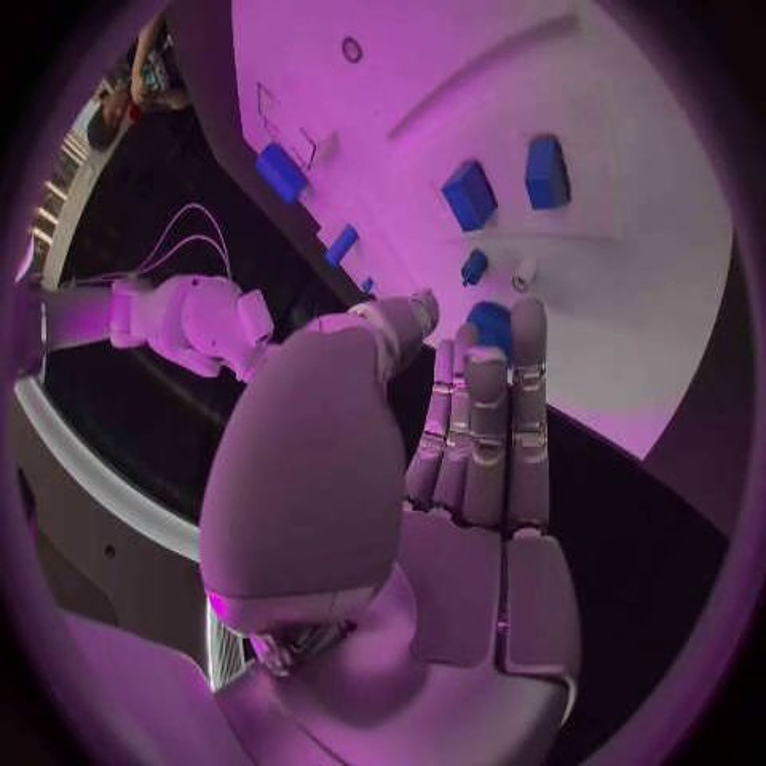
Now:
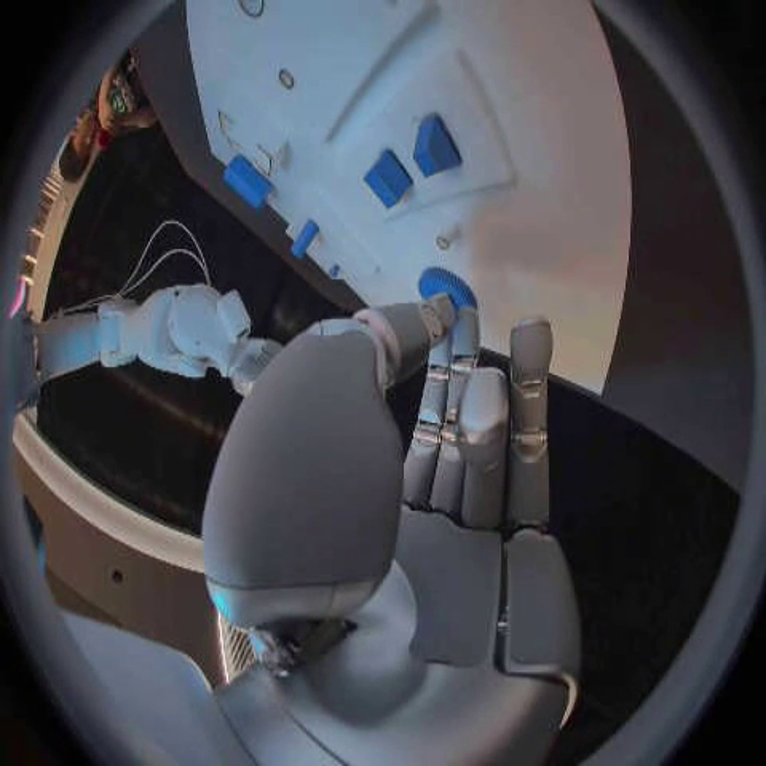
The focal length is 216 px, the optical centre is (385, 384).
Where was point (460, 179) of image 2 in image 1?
[563, 220]
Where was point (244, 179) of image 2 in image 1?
[278, 170]
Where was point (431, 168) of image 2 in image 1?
[547, 201]
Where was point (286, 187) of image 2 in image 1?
[325, 184]
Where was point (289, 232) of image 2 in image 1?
[321, 235]
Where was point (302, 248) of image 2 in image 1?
[337, 256]
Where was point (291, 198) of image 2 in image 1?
[329, 198]
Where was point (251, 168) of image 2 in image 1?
[287, 158]
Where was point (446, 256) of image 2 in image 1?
[510, 294]
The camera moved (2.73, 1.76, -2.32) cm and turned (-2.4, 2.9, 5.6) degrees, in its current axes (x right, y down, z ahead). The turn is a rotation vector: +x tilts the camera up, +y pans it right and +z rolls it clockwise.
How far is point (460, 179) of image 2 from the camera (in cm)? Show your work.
Match in image 1: (563, 220)
Lens distortion: too large to triangulate
Depth ≈ 8.7 cm
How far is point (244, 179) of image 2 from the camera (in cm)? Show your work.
Match in image 1: (278, 170)
Lens distortion: too large to triangulate
Depth ≈ 18.2 cm
